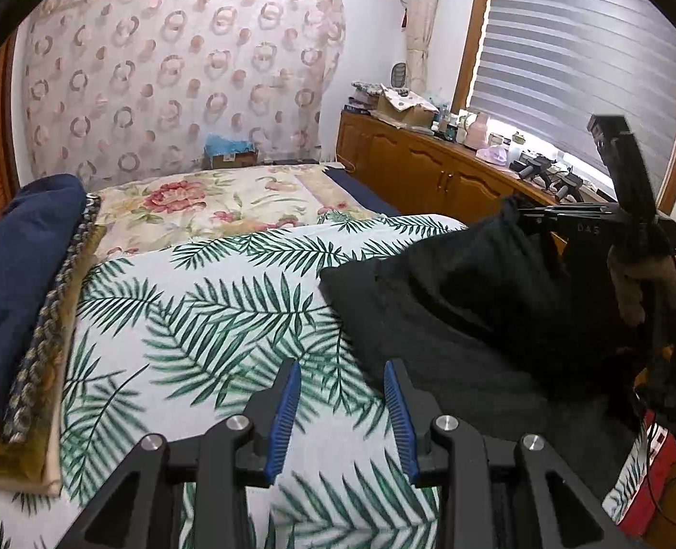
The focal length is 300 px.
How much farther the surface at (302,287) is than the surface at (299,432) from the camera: 4.5 inches.
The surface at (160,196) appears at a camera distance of 40.2 inches.
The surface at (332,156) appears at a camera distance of 88.9 inches.
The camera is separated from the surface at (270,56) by 60.7 inches.
